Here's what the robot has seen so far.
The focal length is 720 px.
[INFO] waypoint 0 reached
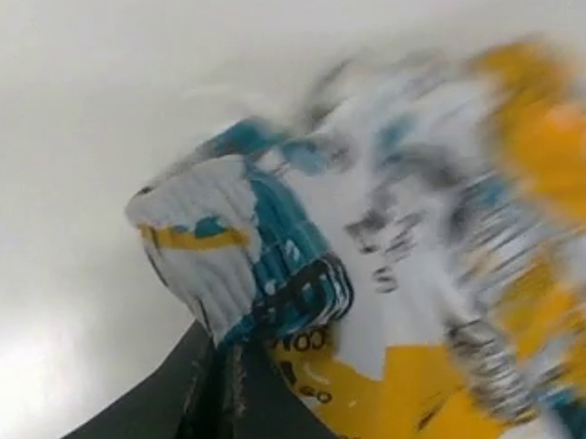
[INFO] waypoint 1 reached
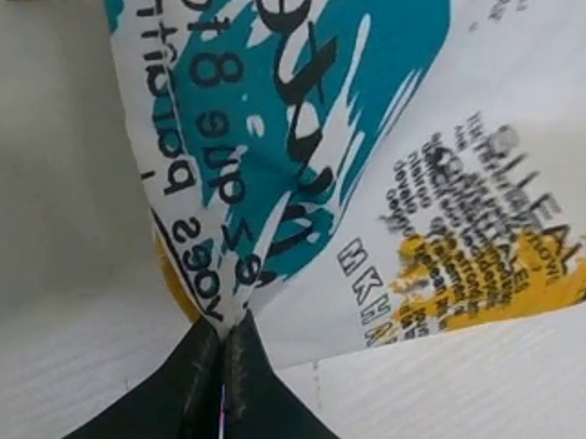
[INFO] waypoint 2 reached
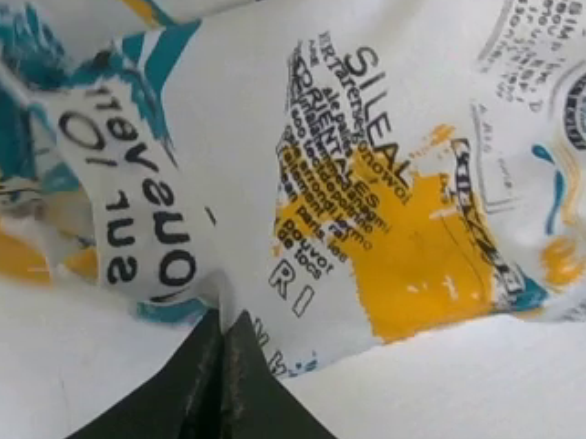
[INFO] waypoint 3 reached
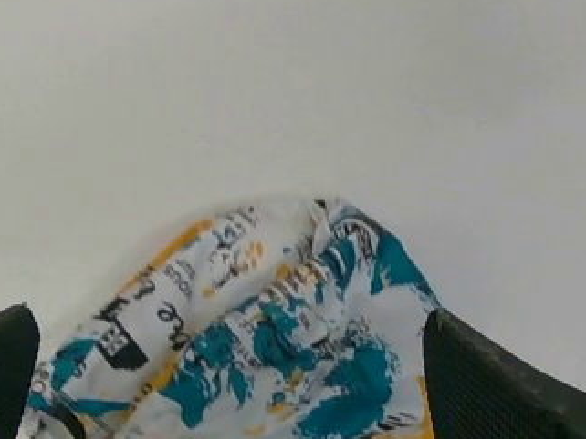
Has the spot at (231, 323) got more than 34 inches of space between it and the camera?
No.
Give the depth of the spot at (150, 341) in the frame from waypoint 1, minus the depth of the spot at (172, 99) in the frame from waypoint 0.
-9.3 inches.
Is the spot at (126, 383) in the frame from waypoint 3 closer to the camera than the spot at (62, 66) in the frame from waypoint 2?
No.
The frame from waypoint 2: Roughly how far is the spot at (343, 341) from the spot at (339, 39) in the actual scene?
Approx. 3.5 inches.
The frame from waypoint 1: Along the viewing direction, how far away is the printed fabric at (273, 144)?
Approx. 5.8 inches.
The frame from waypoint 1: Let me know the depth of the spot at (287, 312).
Approx. 6.2 inches.
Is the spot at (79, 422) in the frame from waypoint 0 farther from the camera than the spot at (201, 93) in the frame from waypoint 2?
Yes.
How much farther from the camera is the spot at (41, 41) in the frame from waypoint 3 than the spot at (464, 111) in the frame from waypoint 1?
11.2 inches.
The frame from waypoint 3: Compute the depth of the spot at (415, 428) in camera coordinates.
Approx. 16.9 inches.
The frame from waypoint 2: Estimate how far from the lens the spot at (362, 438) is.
Approx. 10.3 inches.
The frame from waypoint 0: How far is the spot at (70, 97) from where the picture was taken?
Approx. 15.7 inches.
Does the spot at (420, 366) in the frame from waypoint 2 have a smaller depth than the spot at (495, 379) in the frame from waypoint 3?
No.
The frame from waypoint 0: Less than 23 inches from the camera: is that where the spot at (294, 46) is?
Yes.
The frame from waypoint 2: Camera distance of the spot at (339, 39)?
Approx. 7.6 inches.
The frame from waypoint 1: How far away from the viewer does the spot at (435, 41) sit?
Approx. 6.7 inches.
